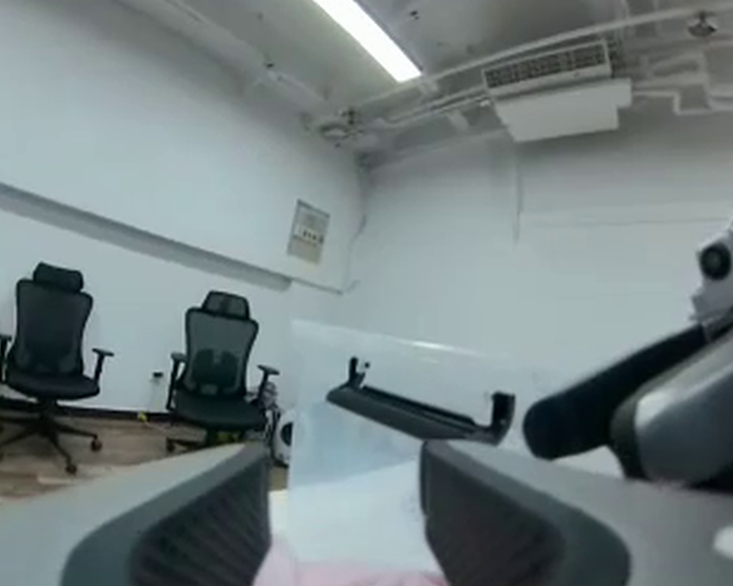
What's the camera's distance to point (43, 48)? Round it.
152 cm

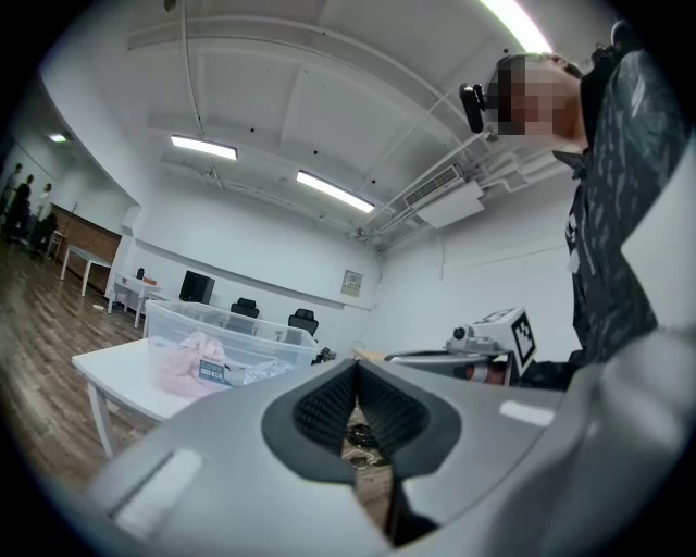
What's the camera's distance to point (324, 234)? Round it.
348 cm

